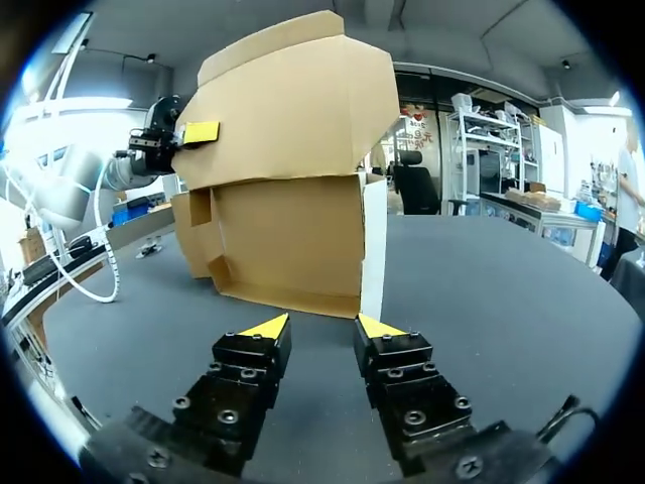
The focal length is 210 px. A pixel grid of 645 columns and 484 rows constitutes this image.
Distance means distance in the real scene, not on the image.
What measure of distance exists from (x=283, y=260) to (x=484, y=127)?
3.380m

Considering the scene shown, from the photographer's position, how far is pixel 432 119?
2.526 metres

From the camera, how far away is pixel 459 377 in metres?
0.111

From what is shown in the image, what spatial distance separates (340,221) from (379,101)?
121 mm

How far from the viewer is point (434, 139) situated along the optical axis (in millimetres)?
2647

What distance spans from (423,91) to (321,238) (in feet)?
11.426

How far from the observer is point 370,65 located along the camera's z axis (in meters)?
0.122

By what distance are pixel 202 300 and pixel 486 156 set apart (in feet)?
10.468

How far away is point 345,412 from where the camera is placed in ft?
0.342

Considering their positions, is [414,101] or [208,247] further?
[414,101]

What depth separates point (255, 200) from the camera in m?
0.232

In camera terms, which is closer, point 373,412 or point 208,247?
point 373,412

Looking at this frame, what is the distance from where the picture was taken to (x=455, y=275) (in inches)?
9.92

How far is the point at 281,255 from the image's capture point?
0.251 metres

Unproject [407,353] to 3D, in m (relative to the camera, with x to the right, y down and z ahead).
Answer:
(0.033, 0.044, 0.071)

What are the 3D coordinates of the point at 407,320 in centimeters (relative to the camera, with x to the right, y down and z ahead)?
(8.2, 7.7, 18.8)

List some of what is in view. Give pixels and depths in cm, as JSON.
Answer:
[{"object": "box", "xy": [287, 232], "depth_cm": 23.6}]

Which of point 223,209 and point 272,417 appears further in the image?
point 223,209
